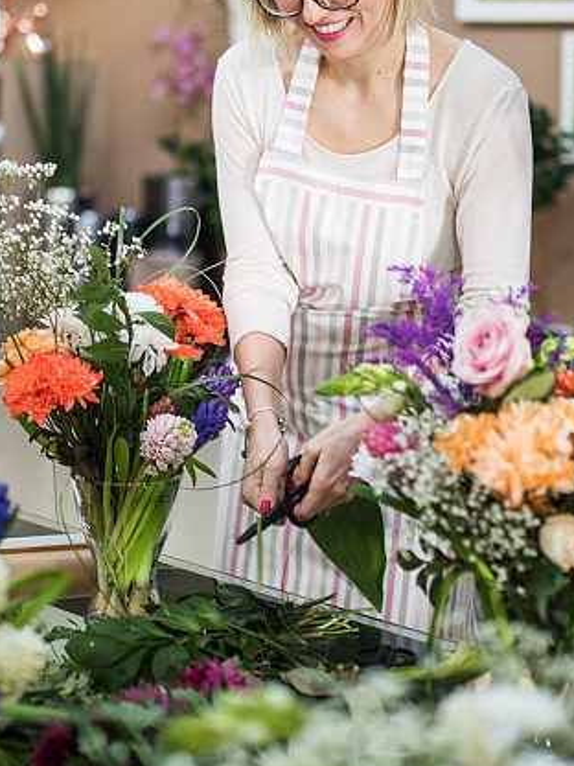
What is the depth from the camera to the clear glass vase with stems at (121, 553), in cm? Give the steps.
Opposite edges: (127, 483), (126, 614)
Actual size across the view: about 14.7 cm
Size in the image = sqrt((127 - 126)^2 + (614 - 483)^2) = 131 px
Focal length: about 1190 px
Distance = focal length * actual size / size in the image = 1190 * 14.7 / 131 = 133.5 cm
